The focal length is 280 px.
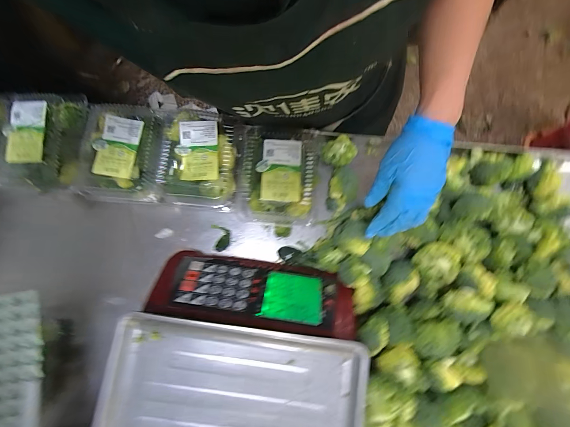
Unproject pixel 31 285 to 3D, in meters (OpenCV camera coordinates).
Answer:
(-0.549, 0.155, 0.604)

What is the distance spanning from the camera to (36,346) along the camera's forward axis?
0.383m

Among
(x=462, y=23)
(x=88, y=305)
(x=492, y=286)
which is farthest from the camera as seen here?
(x=88, y=305)

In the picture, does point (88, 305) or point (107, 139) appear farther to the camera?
point (88, 305)

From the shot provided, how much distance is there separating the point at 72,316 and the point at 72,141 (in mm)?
310

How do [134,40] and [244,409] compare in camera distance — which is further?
[244,409]

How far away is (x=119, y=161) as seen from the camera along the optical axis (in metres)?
0.453

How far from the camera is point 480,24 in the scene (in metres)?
0.314

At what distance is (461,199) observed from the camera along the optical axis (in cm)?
48.1

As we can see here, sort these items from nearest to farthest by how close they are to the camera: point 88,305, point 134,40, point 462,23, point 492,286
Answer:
1. point 134,40
2. point 462,23
3. point 492,286
4. point 88,305

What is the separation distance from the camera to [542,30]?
4.894 feet

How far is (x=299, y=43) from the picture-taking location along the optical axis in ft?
0.776

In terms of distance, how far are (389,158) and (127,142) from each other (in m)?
0.408

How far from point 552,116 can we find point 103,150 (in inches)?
75.77

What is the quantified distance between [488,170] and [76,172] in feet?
2.410

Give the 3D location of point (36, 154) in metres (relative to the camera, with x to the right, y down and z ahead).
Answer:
(-0.402, -0.095, 0.451)

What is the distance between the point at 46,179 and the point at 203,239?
0.273 metres

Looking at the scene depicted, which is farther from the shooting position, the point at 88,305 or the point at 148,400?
the point at 88,305

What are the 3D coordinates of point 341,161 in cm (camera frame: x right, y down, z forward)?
(10.3, -9.6, 51.2)

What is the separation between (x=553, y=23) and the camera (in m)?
1.514

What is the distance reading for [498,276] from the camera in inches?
17.14

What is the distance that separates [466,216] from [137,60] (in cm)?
50.4

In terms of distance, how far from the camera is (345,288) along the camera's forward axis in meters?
0.458
